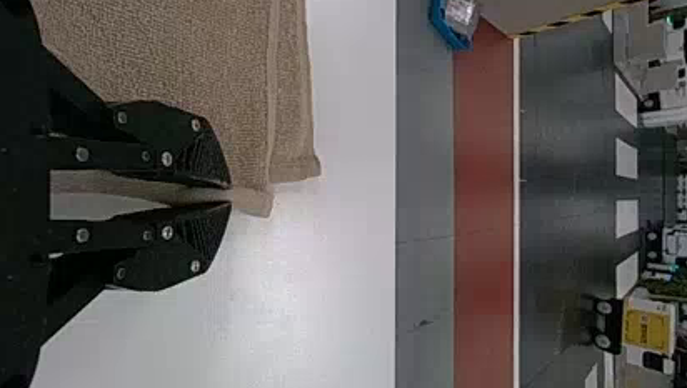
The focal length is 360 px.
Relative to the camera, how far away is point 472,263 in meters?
2.107

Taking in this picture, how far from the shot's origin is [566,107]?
347.0 cm

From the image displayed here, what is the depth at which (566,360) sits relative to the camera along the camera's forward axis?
341.3 centimetres

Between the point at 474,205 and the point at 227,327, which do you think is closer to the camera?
the point at 227,327

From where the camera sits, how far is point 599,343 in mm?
4081

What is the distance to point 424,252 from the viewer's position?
1.762 metres

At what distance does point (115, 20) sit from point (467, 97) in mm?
2128

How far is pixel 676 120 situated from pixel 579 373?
577.4 centimetres

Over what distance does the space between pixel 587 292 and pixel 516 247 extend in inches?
87.66

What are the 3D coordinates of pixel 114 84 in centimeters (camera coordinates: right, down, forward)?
(-11.1, -5.3, 17.7)

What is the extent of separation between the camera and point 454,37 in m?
1.859

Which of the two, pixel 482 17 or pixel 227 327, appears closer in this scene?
pixel 227 327

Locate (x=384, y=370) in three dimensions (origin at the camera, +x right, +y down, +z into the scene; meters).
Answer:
(0.037, 0.158, 0.321)

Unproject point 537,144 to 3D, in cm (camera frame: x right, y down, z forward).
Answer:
(158.5, -40.8, 290.1)

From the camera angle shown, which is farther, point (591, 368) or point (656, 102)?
point (656, 102)

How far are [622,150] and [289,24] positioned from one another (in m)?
6.927

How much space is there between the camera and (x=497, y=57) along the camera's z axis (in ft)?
7.806

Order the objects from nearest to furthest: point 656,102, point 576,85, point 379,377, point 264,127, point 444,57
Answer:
point 264,127 → point 379,377 → point 444,57 → point 576,85 → point 656,102

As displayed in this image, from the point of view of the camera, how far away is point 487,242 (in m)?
2.252

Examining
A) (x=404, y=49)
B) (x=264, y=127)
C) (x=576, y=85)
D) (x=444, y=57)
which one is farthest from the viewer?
(x=576, y=85)

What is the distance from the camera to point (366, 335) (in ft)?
0.998

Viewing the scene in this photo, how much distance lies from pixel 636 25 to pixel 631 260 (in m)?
3.726

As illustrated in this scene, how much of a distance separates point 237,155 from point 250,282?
0.082 meters
